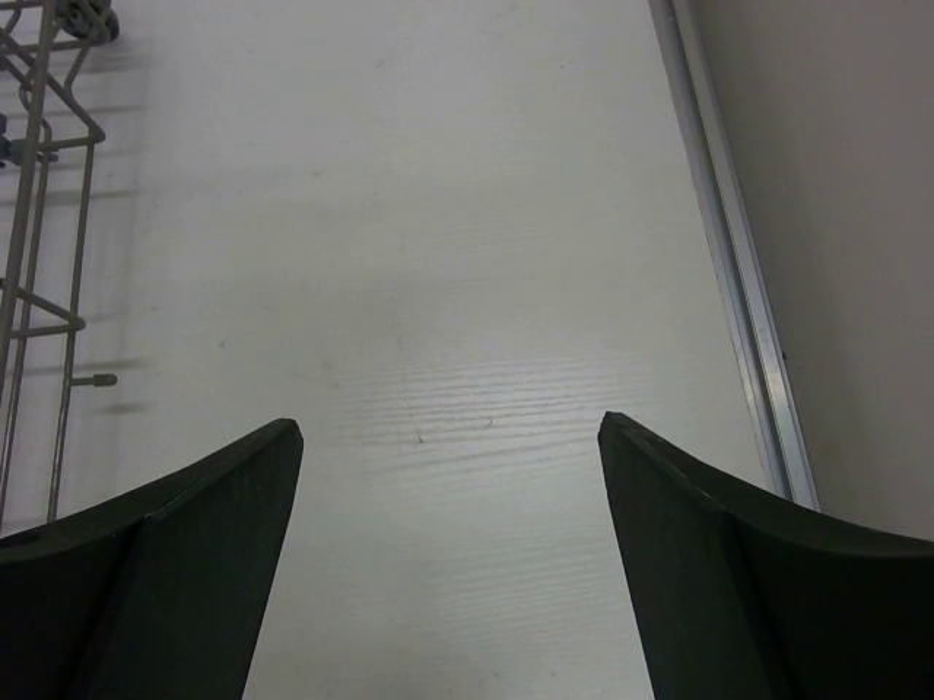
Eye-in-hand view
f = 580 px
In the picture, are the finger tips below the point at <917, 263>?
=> yes
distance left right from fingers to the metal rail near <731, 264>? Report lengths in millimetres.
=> 169 millimetres to the right
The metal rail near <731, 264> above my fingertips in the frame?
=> yes
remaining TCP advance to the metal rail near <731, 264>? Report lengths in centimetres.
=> 19.0 centimetres
